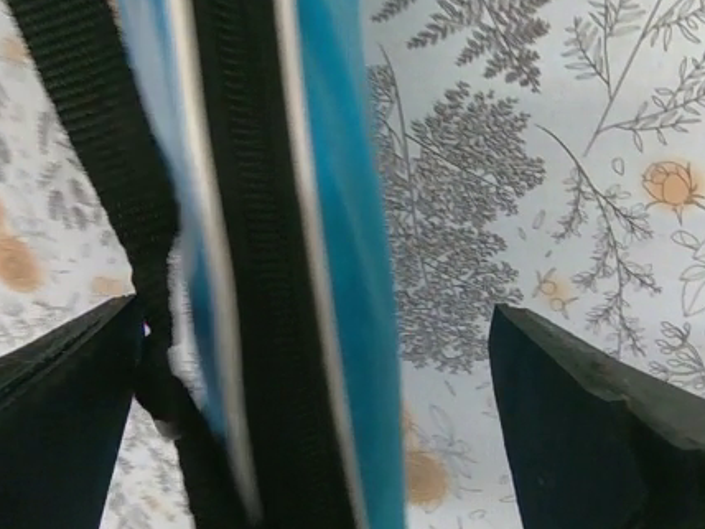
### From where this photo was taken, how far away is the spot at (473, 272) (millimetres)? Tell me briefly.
325 mm from the camera.

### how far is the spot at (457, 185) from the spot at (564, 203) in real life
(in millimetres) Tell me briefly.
roughly 45 mm

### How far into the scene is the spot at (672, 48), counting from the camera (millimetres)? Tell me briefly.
Depth: 255 mm.

